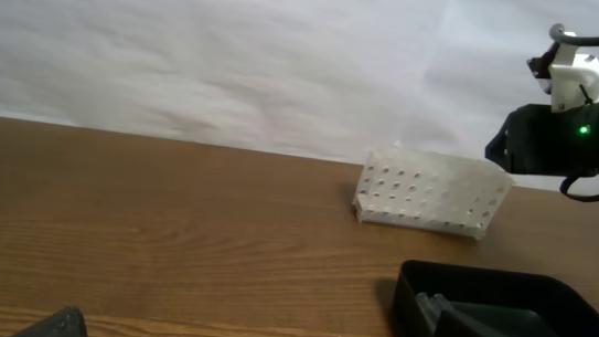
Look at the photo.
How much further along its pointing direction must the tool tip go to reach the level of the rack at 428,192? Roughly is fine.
36 cm
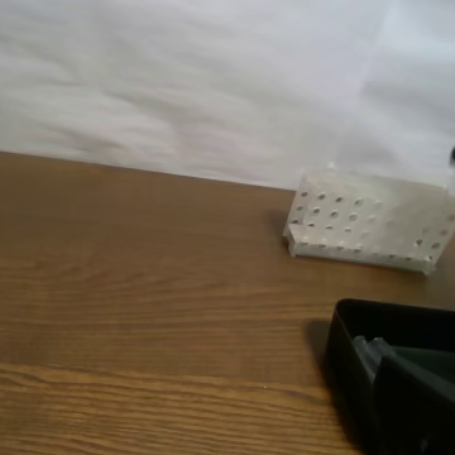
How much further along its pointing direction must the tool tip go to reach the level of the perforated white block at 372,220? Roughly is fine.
36 cm
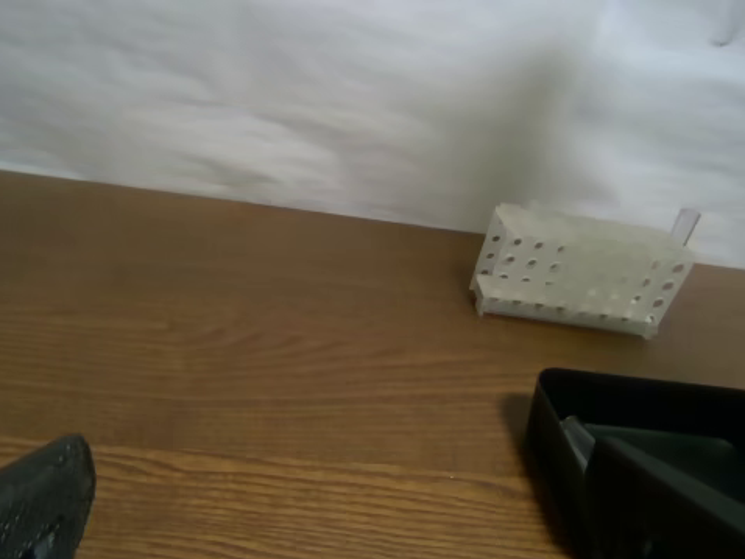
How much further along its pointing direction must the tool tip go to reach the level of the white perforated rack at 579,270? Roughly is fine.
36 cm
